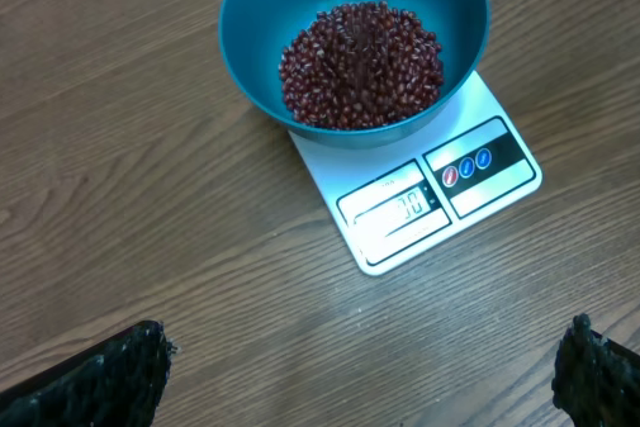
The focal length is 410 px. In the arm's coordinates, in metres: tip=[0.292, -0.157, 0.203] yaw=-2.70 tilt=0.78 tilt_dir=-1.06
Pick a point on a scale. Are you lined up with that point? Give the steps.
Scale: at (470, 172)
Where the gripper would land, going straight down: (385, 339)
Error right in the image ≈ 0.064 m
Error up in the image ≈ 0.118 m
Image right, in the arm's axes = (cos(yaw), sin(yaw)) = (cos(-2.70), sin(-2.70)) = (-0.904, -0.427)
Image up, in the arm's axes = (-sin(yaw), cos(yaw)) = (0.427, -0.904)
Move = error right · image right + error up · image up = 0.064 · (-0.904, -0.427) + 0.118 · (0.427, -0.904) = (-0.007, -0.134) m
New position = tip + move = (0.292, -0.157) + (-0.007, -0.134) = (0.285, -0.291) m
Length of the move = √((-0.007)² + (-0.134)²) = 0.134 m
Lined up (within 0.02 m)? 0.134 ≥ 0.02, so no
